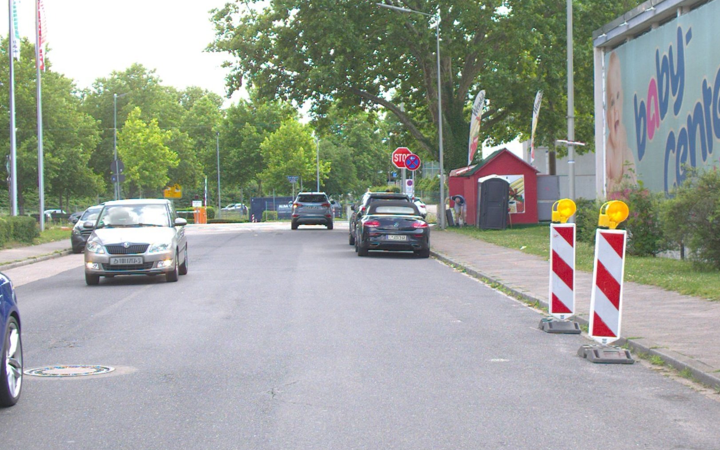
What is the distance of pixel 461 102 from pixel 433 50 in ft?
13.5

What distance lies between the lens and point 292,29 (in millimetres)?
64183

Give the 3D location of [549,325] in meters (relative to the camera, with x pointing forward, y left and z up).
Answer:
(17.74, -2.20, -1.17)

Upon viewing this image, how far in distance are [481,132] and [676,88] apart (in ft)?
72.3

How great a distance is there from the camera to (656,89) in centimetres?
4817

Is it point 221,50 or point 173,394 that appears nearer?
point 173,394

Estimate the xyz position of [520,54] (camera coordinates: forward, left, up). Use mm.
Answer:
(59543, -6299, 6639)

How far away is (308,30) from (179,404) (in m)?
54.7

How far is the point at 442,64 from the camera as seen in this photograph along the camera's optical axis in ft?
213

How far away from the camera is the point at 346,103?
2813 inches

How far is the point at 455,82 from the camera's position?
2634 inches

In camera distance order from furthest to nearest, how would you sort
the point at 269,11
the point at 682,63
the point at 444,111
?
1. the point at 269,11
2. the point at 444,111
3. the point at 682,63

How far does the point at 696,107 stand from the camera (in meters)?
43.0

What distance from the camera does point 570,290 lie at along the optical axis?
1764cm

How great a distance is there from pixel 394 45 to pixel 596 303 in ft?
155

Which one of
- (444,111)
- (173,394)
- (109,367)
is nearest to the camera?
(173,394)

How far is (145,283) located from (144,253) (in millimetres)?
827

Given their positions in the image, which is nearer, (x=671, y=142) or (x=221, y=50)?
(x=671, y=142)

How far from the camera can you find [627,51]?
5276 centimetres

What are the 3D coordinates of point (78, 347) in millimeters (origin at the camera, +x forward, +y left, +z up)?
(15472, 2860, -1235)

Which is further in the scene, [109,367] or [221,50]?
[221,50]

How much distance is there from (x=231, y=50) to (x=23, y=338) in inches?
2290

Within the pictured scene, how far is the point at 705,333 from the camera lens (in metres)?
16.2
